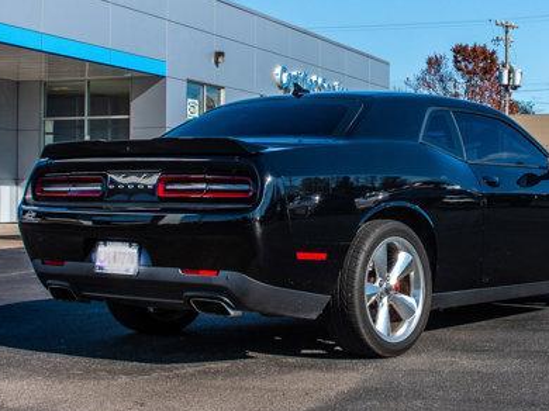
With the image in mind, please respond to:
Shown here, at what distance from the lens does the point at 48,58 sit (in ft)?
74.7

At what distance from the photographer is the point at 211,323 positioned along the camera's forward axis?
714cm

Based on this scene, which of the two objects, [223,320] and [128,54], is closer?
[223,320]

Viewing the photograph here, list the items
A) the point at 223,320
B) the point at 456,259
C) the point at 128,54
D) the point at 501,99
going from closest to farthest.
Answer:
the point at 456,259, the point at 223,320, the point at 128,54, the point at 501,99

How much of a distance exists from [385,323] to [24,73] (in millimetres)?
21800

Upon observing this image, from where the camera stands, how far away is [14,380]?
509 cm

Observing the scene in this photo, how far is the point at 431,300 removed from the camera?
5.77 metres

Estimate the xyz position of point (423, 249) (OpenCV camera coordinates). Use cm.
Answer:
(84, 25, 564)

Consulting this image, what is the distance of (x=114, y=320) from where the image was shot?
23.8ft

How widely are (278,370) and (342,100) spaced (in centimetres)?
176

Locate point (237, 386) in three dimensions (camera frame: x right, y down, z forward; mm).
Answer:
(-180, 880, 4897)

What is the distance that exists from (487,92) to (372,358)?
6216 cm

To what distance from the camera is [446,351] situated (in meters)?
5.78

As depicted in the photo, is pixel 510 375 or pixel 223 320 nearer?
pixel 510 375

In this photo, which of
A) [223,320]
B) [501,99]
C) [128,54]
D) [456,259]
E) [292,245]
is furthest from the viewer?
[501,99]

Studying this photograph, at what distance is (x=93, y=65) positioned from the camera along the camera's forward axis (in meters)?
23.8

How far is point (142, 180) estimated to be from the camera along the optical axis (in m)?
5.19

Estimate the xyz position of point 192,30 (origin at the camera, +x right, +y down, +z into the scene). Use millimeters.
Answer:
(-2165, -4623, 26587)

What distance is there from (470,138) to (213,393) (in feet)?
8.60

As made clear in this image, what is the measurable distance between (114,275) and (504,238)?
8.27ft

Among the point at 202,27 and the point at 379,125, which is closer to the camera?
the point at 379,125

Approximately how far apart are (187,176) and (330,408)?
55.0 inches

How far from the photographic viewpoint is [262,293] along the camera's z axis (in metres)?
4.91
